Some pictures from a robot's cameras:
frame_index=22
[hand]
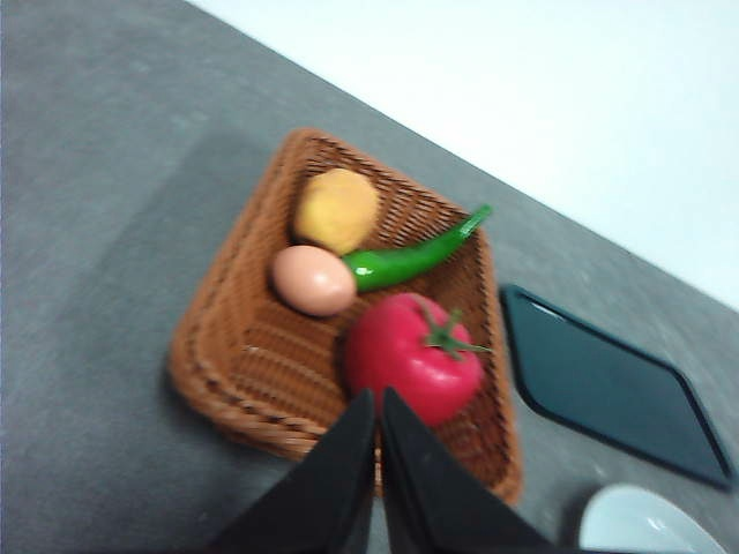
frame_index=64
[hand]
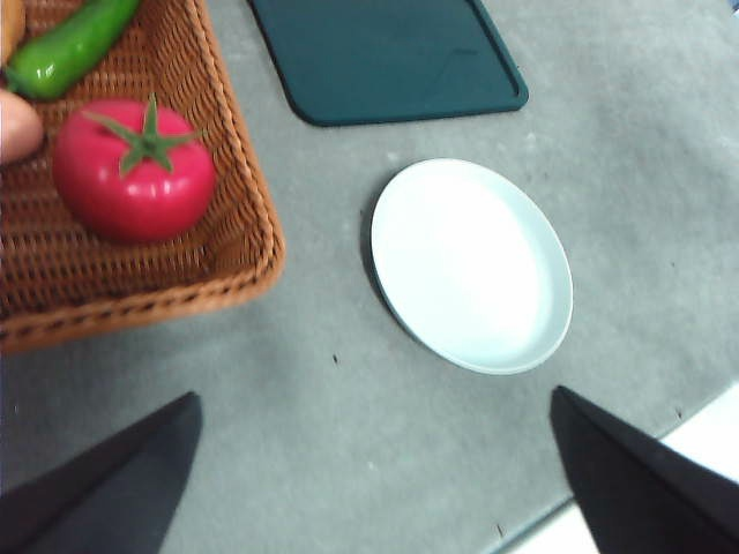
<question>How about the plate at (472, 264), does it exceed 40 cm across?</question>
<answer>No.</answer>
